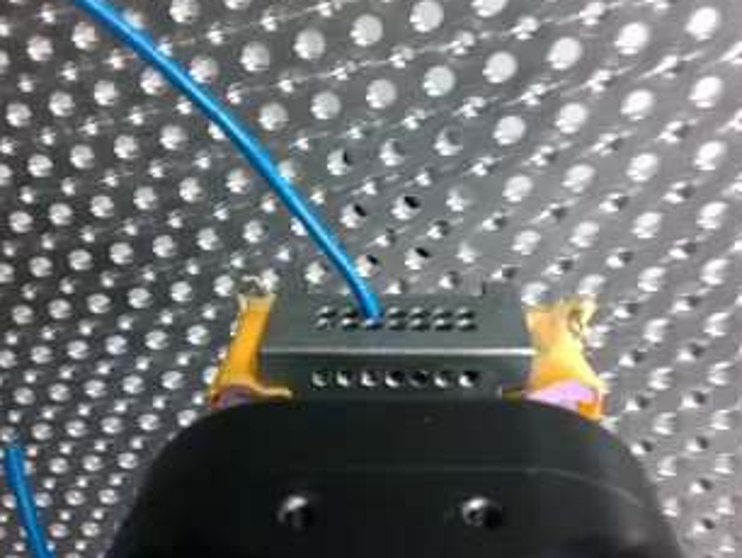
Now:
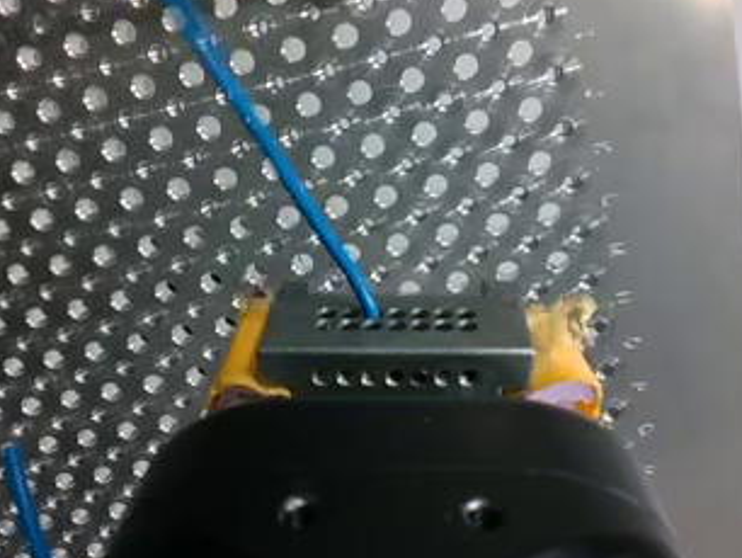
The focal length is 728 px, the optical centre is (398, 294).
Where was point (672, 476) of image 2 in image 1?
out of view
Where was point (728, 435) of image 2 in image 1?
out of view
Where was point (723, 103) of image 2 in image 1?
out of view
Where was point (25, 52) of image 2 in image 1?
out of view
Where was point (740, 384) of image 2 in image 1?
out of view
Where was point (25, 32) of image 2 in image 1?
out of view
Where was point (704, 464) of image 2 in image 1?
out of view
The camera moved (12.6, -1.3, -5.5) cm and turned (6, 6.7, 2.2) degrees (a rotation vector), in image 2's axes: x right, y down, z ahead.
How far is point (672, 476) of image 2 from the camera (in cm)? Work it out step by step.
In image 1: out of view, so can't triangulate
Depth by eye ≈ 34.3 cm
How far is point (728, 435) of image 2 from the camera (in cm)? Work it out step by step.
In image 1: out of view, so can't triangulate
Depth by eye ≈ 33.4 cm
